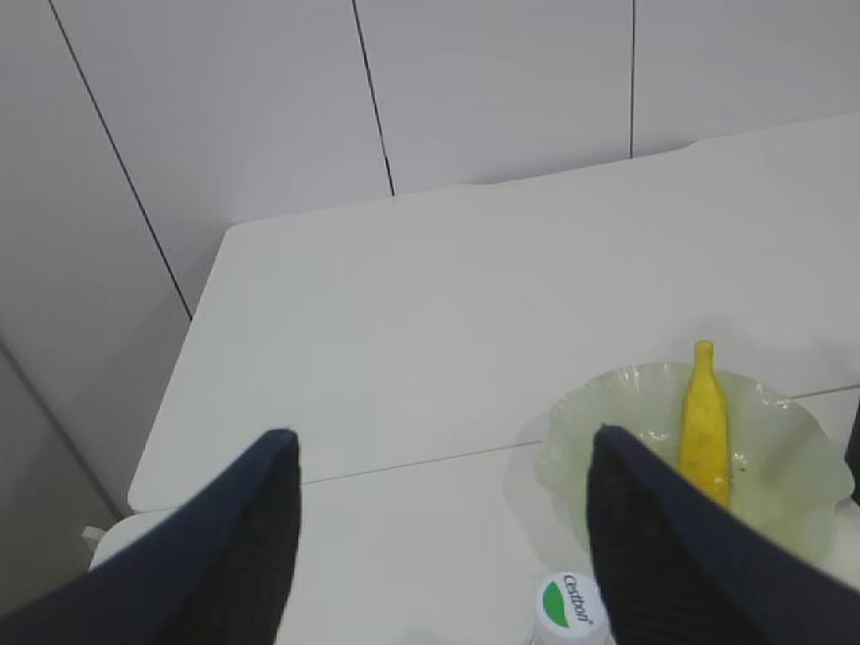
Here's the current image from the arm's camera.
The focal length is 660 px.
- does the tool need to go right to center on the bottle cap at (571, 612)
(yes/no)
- Yes
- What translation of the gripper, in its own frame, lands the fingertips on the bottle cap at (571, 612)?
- Right by 5.7 centimeters, down by 15.2 centimeters, forward by 11.6 centimeters
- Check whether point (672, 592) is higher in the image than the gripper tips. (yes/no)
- No
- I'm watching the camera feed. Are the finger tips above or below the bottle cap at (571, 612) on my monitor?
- Above
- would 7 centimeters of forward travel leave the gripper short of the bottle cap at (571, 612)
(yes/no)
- Yes
